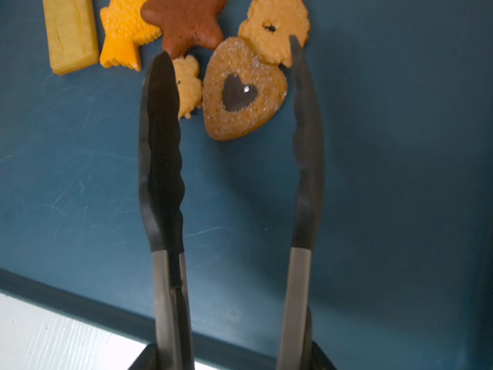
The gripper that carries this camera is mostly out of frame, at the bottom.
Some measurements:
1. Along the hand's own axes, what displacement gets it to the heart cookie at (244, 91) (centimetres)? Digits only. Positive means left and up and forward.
(-0.9, 8.5, 9.6)
